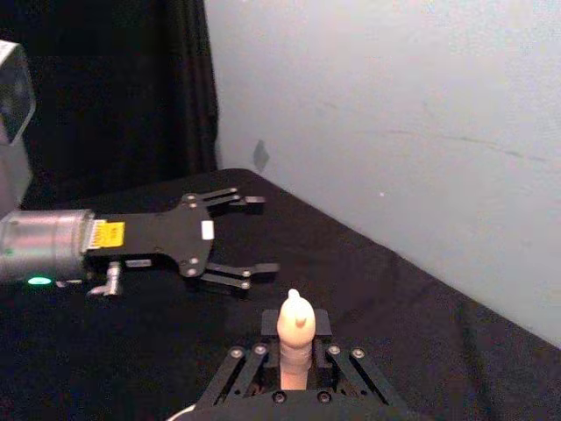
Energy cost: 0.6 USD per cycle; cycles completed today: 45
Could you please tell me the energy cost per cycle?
0.6 USD per cycle.
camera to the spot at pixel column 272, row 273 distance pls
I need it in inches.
11 in.
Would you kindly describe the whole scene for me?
A robot arm with a black two-fingered gripper reaches in from the left over a surface covered in black cloth. At the bottom, another gripper is holding a pale, rounded object upright. A plain grey wall runs along the right, and a dark curtain hangs at the back left.
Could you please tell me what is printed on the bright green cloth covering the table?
The cloth is actually black, not green.
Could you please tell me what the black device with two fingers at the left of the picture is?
A robot gripper.
